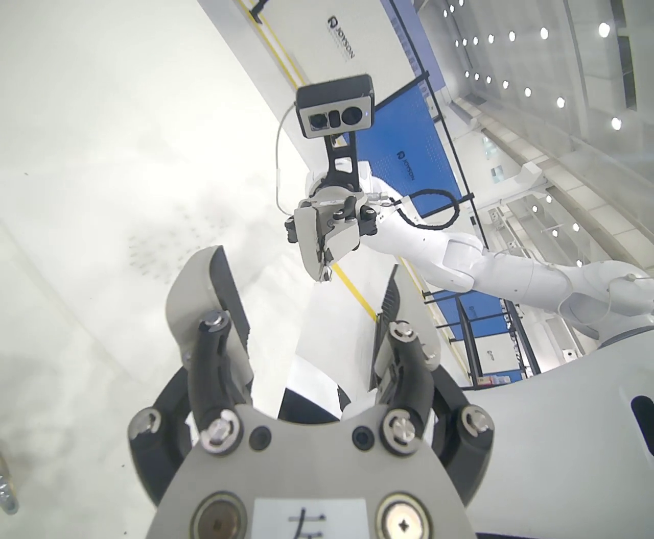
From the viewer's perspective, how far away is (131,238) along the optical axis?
0.249 m

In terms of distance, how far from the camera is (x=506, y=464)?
318 millimetres

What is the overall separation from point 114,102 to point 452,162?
341.5 centimetres

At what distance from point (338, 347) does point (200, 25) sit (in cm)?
173.1

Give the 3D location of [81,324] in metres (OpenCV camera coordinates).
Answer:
(-0.202, 0.047, 0.197)

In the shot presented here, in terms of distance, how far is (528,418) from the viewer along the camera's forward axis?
0.336m

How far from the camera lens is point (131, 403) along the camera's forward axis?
0.212m

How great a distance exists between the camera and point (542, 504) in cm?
27.6

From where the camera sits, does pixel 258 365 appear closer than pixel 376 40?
Yes

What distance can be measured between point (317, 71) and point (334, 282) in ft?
7.323

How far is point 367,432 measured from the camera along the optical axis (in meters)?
0.060

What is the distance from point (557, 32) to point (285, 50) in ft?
17.428

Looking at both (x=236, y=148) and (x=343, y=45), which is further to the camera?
(x=343, y=45)

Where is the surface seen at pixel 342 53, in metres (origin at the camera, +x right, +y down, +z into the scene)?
(0.241, -2.148, 2.337)

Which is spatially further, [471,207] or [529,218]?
[529,218]

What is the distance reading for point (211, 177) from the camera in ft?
1.196

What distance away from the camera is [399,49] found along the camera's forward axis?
87.60 inches
